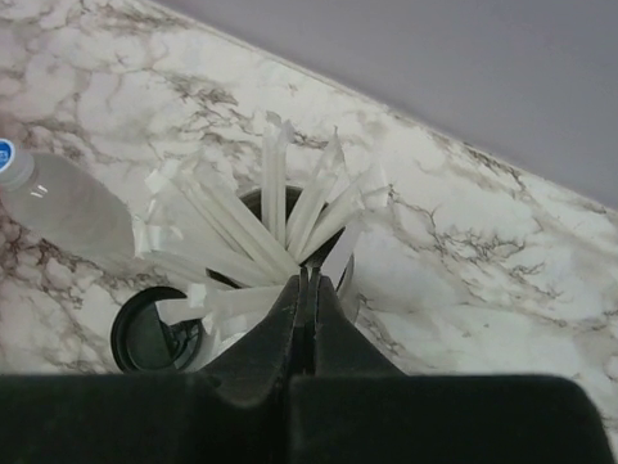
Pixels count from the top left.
Query: Figure out whether the spot at pixel [113, 31] or the spot at pixel [271, 192] is nearer the camera. Reply in plain English.
Result: The spot at pixel [271, 192] is closest.
Query: What is the depth value of the spot at pixel [239, 307]? Reply in plain English.
Result: Roughly 307mm from the viewpoint.
Query: Tell me how far into the scene the spot at pixel [140, 228] sits, measured from the camera. Reply in plain English.
Result: Maybe 303mm.
Query: Estimate depth: the spot at pixel [215, 449]. Reply in plain English.
Result: I'd say 43mm.
Query: What is the depth value of the spot at pixel [97, 288]? Reply in plain English.
Result: About 536mm from the camera.
